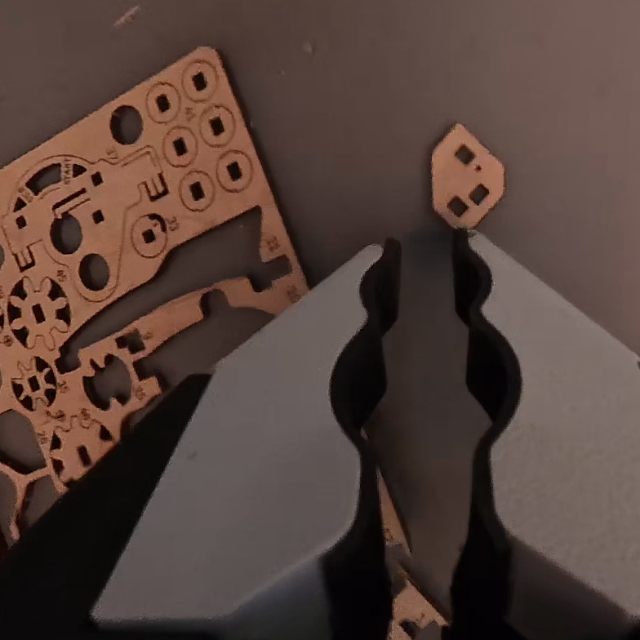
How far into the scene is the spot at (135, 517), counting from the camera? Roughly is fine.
8 centimeters.
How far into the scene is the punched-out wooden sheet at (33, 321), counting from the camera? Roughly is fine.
20 centimeters.
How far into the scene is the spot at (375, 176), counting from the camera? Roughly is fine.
16 centimeters.
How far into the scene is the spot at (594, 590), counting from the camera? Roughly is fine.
6 centimeters.
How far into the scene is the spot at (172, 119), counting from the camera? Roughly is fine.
18 centimeters.
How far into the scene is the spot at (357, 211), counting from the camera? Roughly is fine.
16 centimeters.
